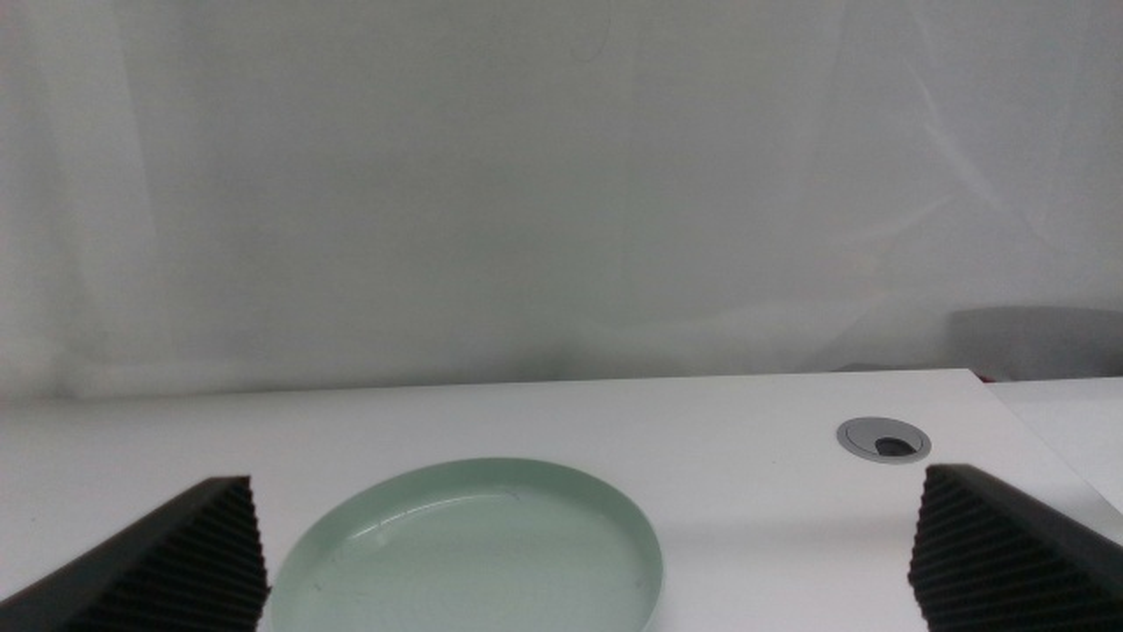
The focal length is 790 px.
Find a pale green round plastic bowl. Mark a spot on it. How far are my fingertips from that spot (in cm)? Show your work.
Where the fingertips would meet: at (606, 525), depth ≈ 11.9 cm
Pale green round plastic bowl: at (497, 545), depth ≈ 42.6 cm
Ahead = object depth - fingertip depth = 42.6 - 11.9 = 30.7 cm
Right of the fingertips ≈ -4.1 cm
Down from the fingertips ≈ 9.2 cm
Total distance = √(ahead² + right² + down²) = √(30.7² + (-4.1)² + 9.2²) = 32.3 cm
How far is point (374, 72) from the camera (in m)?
0.531
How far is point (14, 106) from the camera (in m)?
0.527
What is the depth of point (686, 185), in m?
0.576
